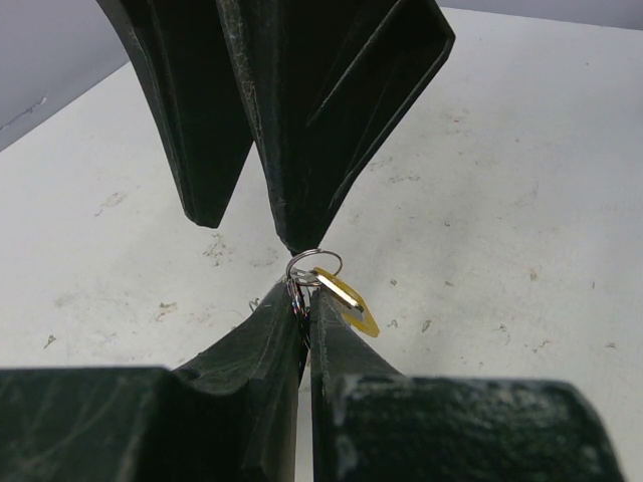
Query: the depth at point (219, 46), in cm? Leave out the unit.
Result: 16.3
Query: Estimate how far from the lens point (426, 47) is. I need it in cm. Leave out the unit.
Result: 13.0
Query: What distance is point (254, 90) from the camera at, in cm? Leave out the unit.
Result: 11.5
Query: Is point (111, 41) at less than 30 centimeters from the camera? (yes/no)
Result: No.
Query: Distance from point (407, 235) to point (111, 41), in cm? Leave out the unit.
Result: 57.8
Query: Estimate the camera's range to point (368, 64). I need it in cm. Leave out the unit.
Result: 12.5
